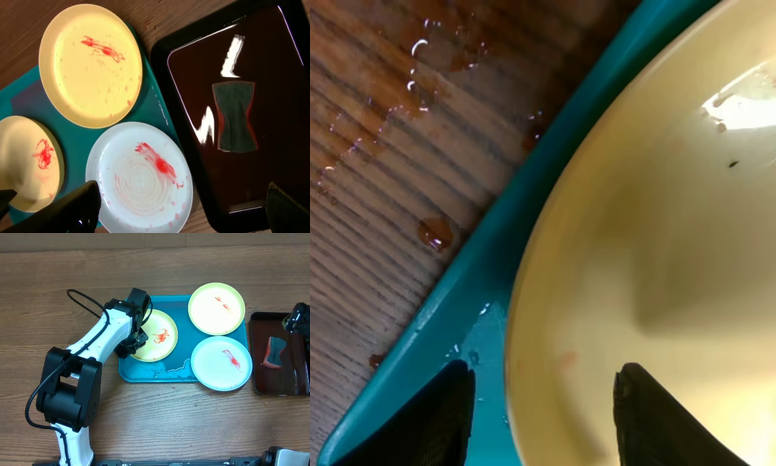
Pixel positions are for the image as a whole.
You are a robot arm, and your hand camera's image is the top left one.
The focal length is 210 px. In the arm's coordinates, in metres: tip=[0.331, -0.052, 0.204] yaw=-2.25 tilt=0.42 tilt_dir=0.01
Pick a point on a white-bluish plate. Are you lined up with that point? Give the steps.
White-bluish plate: pixel (139, 181)
Spot straight below the gripper: (223, 125)
Gap right in the image: about -0.128 m
Gap up in the image: about -0.094 m
Image right, in the arm's axes = (cos(yaw), sin(yaw)) = (cos(-2.25), sin(-2.25)) = (-0.628, -0.778)
Image up, in the arm's axes = (-sin(yaw), cos(yaw)) = (0.778, -0.628)
Move = gap right * image right + gap up * image up = -0.128 * (-0.628, -0.778) + (-0.094) * (0.778, -0.628) = (0.007, 0.159) m
Target = tip + move = (0.331, -0.052) + (0.007, 0.159) = (0.338, 0.107) m
Length of the move = sqrt(0.007^2 + 0.159^2) = 0.159 m
Lined up (within 0.02 m)? 0.159 >= 0.02, so no
